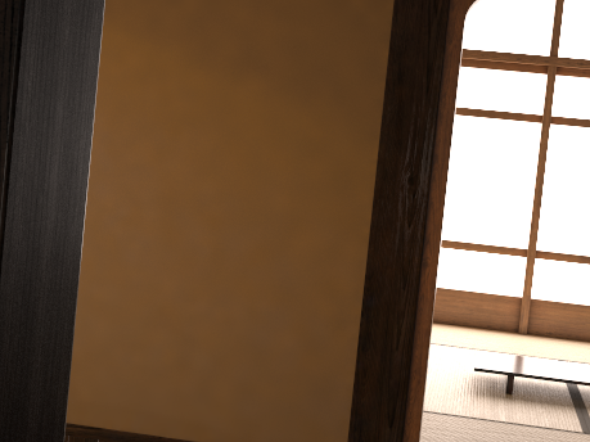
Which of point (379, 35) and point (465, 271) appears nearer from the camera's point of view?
point (379, 35)

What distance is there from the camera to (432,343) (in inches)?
300

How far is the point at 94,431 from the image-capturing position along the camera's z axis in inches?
183

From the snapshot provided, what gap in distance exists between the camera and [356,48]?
4.40 meters

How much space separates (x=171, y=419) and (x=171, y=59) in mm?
1439

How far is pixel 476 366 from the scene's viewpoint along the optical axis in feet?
20.5

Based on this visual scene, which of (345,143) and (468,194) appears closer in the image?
(345,143)

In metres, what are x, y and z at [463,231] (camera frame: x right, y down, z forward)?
(1.87, 0.12, 12.63)

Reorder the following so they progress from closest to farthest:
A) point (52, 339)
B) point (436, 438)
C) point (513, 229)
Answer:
point (52, 339) < point (436, 438) < point (513, 229)

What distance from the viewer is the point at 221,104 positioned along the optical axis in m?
4.49

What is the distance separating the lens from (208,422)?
4565mm

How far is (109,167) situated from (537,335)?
4.76 meters

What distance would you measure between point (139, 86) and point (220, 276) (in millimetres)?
825

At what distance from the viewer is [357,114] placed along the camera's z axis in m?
4.40

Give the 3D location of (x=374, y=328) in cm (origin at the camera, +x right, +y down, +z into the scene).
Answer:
(31, 42, 443)

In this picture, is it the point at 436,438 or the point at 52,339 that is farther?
the point at 436,438

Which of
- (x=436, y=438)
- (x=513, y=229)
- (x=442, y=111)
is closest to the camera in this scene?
(x=442, y=111)

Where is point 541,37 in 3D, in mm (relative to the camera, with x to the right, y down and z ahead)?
(2733, -2028, 12555)

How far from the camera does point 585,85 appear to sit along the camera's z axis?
12502 mm

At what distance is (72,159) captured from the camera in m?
0.61

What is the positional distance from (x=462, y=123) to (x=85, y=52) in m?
12.2

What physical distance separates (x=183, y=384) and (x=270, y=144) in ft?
3.36

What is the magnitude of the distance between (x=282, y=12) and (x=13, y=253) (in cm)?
398
